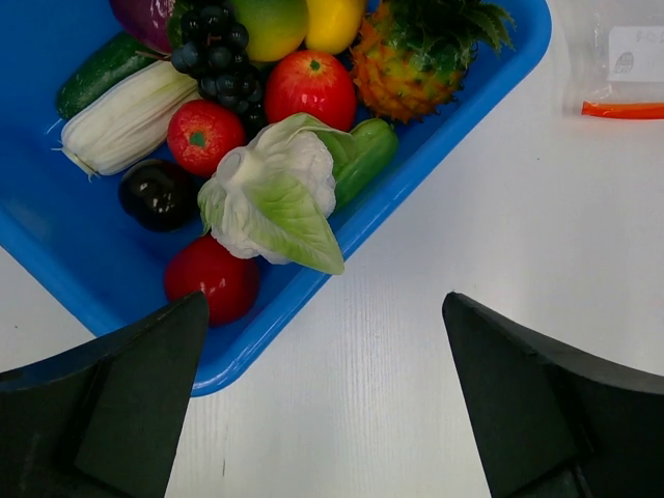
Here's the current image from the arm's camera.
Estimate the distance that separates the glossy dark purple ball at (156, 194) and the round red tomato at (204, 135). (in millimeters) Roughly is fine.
62mm
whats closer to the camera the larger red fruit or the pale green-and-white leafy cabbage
the pale green-and-white leafy cabbage
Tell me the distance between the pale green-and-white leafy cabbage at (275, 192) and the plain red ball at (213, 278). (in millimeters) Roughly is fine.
90mm
